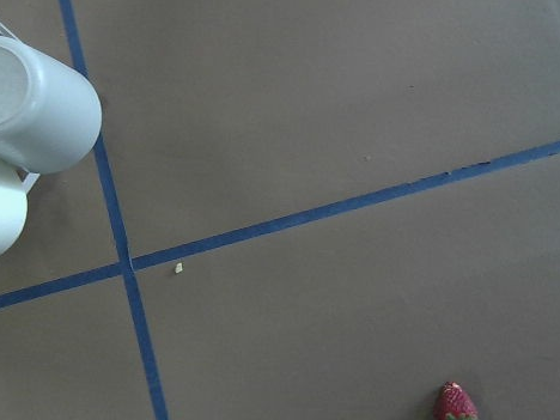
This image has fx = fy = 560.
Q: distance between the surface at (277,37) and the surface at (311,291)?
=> 20.8 cm
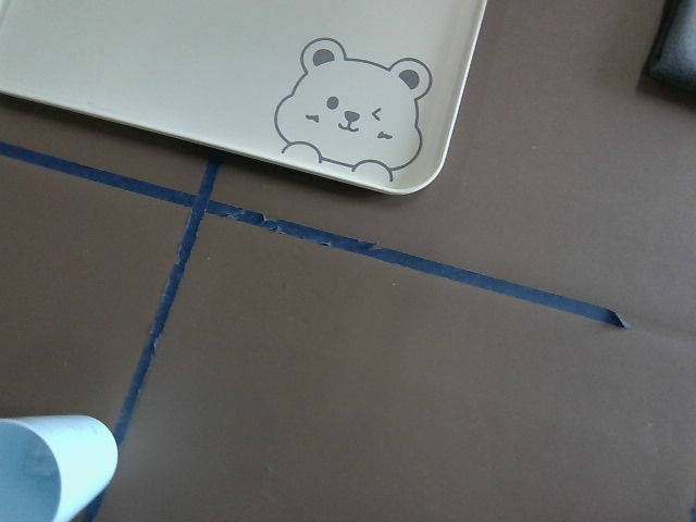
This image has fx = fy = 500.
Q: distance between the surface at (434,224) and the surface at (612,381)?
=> 16.5 cm
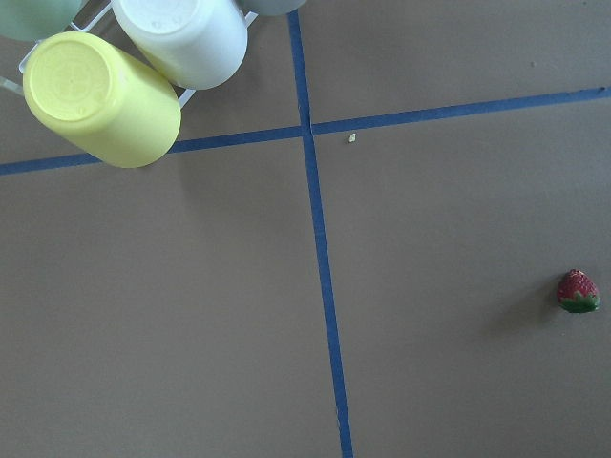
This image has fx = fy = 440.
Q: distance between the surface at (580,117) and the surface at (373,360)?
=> 28.1 cm
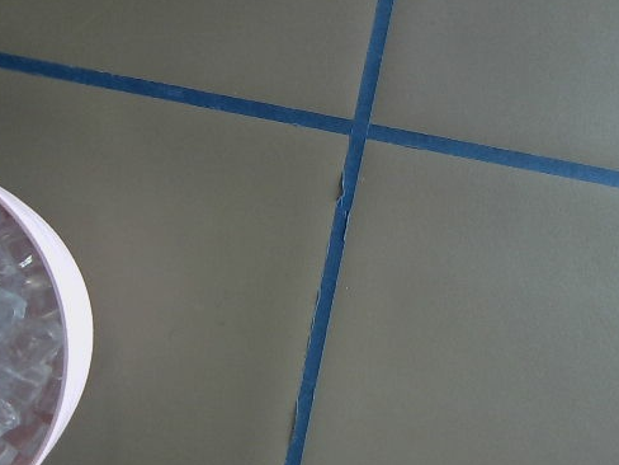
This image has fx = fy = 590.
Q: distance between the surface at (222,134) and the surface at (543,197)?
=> 21.0 cm
